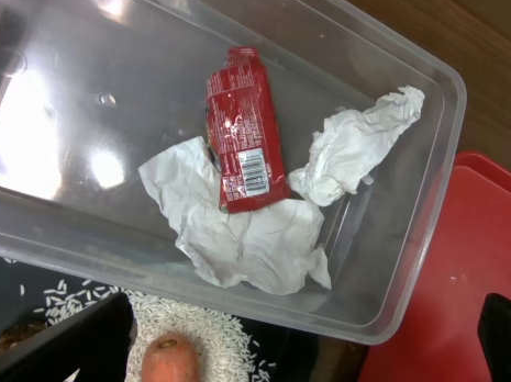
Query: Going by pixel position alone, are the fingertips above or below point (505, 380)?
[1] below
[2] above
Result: [2]
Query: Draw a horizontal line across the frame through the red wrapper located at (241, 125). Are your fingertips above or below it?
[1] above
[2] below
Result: [2]
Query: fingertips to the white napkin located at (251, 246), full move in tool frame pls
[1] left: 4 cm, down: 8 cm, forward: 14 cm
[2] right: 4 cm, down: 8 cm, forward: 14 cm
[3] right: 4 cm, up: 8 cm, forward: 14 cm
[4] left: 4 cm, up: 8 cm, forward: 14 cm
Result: [1]
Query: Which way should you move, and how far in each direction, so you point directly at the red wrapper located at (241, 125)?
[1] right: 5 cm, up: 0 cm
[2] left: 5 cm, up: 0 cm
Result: [2]
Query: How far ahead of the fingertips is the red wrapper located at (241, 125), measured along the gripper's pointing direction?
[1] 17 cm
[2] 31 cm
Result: [1]
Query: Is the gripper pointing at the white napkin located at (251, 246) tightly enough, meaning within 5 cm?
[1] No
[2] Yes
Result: [1]
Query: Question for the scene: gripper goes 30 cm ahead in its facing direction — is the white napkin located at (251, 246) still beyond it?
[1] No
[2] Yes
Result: [1]
